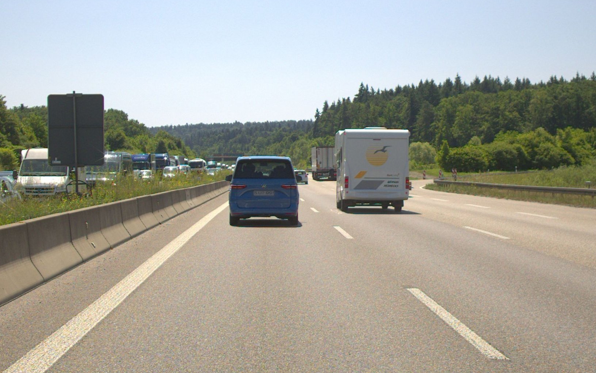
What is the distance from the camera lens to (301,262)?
19.4 m

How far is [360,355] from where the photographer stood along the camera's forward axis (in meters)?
10.0

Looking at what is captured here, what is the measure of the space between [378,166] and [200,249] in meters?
21.4

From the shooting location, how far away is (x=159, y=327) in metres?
11.6

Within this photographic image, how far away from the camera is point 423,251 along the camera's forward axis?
2225 cm

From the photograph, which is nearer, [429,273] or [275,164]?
[429,273]

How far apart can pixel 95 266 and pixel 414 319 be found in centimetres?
741

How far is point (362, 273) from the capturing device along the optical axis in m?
17.5

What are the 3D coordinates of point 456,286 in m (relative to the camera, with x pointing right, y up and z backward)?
(1.98, -1.25, -15.66)

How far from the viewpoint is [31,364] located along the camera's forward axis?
9365mm

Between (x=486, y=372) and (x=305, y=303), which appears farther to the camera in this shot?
(x=305, y=303)

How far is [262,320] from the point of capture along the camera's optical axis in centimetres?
1212

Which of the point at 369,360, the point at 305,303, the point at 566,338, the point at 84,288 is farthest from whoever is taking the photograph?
the point at 84,288

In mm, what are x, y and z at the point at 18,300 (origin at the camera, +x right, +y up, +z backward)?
(-3075, -1240, -13687)

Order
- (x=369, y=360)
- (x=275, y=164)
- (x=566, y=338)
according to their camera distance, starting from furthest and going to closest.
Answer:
(x=275, y=164) > (x=566, y=338) > (x=369, y=360)

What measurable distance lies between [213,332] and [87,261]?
26.4 ft

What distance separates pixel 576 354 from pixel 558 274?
7639 millimetres

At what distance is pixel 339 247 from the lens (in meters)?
22.9

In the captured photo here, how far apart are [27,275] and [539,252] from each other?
10.3 metres

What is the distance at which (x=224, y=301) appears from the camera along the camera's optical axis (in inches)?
546

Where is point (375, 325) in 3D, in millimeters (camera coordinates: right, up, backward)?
(739, -1308, -11867)

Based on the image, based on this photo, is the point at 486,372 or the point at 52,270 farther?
the point at 52,270

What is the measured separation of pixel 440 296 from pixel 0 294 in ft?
16.4
